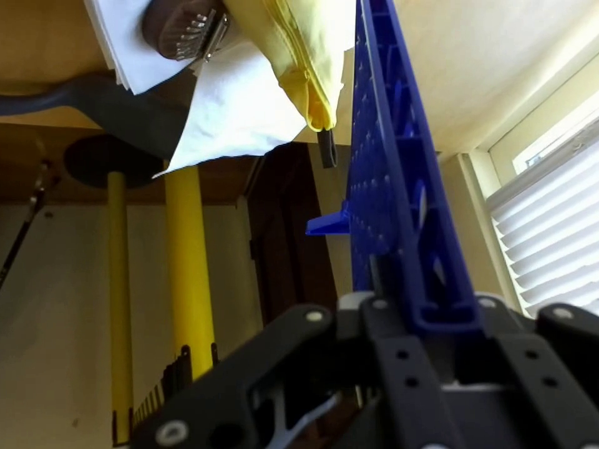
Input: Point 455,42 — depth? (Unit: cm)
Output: Around 47.5 cm
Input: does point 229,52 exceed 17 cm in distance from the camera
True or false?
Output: True
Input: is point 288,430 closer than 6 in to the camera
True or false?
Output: True
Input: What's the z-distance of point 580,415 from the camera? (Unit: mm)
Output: Around 74 mm
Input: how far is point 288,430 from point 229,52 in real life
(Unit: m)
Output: Around 0.364 m
